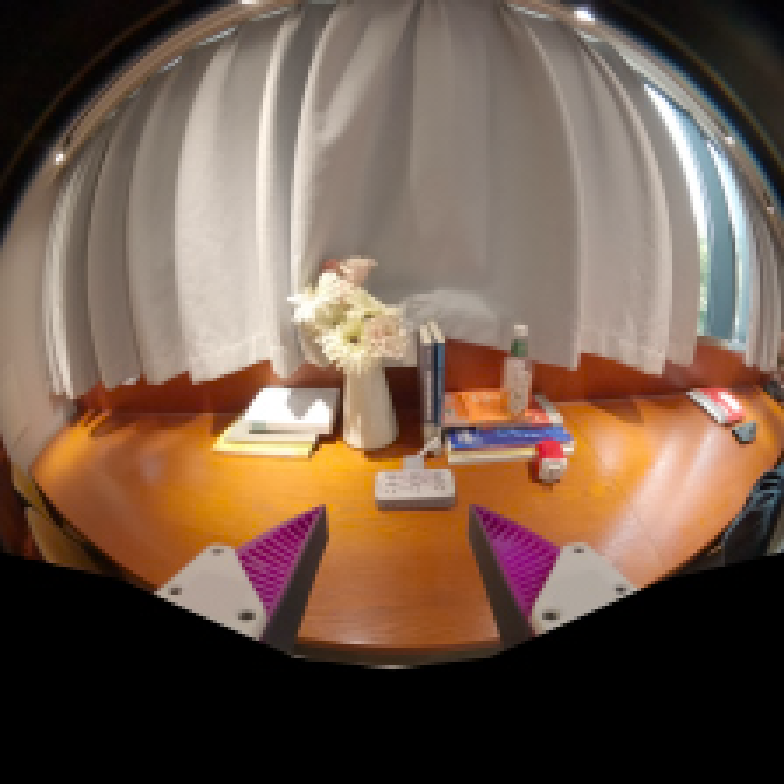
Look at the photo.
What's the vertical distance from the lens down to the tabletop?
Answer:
0.413 meters
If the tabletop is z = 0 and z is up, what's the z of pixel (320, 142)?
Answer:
0.650 meters
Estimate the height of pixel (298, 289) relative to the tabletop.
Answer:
0.356 meters
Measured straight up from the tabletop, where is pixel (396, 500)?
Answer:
0.026 meters
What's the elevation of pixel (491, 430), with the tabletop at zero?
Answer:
0.027 meters
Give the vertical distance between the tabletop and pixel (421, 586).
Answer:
0.000 meters
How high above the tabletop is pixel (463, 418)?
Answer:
0.051 meters
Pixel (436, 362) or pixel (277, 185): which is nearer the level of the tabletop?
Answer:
pixel (436, 362)
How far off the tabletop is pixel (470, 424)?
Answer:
0.045 meters
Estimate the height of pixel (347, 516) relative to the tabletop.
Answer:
0.000 meters
